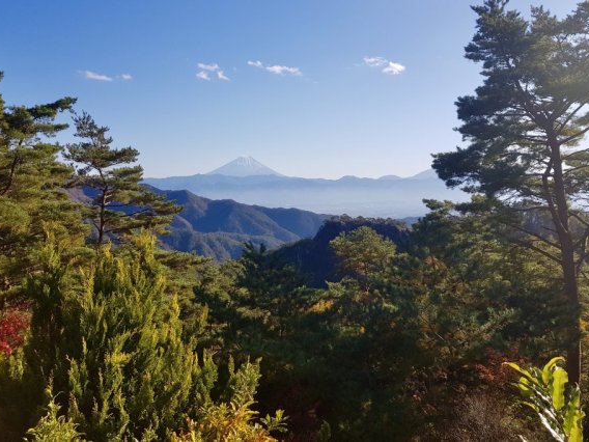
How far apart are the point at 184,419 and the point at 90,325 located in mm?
2398

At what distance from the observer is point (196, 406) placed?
7.07 m

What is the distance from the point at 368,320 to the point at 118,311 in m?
8.33

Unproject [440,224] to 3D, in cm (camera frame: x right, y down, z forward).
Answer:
(548, 14, 1514)

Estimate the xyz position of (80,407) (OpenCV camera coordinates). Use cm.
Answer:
(-358, 311, 658)

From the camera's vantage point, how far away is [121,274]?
790cm

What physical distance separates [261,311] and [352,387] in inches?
210

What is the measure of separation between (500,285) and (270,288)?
7654mm

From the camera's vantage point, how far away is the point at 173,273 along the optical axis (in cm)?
2214

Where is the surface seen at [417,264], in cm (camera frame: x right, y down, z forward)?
(428, 150, 1402)

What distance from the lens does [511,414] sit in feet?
44.0

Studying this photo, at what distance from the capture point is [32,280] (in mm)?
7651

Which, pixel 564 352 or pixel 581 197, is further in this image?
pixel 581 197

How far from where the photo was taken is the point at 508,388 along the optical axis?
14201 millimetres

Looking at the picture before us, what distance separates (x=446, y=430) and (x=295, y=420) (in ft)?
14.3

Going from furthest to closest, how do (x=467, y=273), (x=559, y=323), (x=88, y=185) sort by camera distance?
(x=88, y=185), (x=467, y=273), (x=559, y=323)

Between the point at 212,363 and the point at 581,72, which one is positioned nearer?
the point at 212,363

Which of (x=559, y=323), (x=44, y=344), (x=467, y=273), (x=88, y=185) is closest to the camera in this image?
(x=44, y=344)

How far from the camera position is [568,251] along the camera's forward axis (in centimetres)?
1442

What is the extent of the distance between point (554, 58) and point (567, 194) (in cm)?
509

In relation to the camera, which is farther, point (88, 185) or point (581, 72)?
point (88, 185)

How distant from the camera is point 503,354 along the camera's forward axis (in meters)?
14.0

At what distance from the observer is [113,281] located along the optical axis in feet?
26.5
